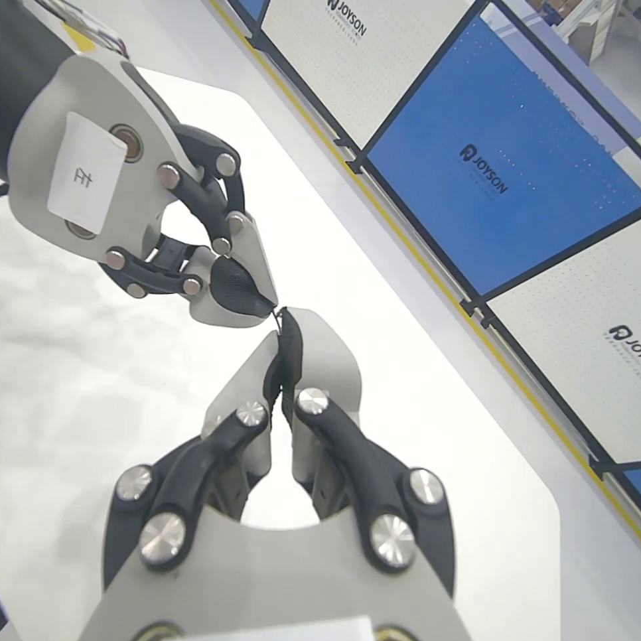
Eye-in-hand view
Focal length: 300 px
Prompt: Need depth of the white label @ <89, 159> from the camera. Measure in mm.
Response: 111 millimeters.

Prompt: What's the biggest dimension of the white label @ <89, 159> in mm?
Response: 40 millimeters.

